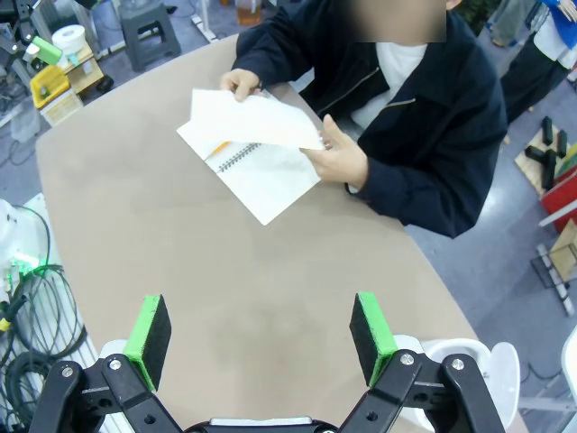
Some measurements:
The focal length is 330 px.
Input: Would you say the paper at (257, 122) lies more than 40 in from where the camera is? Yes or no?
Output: no
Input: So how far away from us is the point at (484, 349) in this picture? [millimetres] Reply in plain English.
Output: The camera is separated from the point at (484, 349) by 382 mm.
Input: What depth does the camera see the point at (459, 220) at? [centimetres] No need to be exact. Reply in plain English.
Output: The distance between the lens and the point at (459, 220) is 55 cm.
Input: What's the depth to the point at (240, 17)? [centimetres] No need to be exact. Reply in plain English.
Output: Measured from the camera, the point at (240, 17) is 193 cm away.
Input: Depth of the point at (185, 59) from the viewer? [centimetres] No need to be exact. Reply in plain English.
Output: Along the camera's viewing axis, the point at (185, 59) is 70 cm out.
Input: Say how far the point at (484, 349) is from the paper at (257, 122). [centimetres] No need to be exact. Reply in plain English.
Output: The point at (484, 349) and the paper at (257, 122) sit about 50 cm from each other.
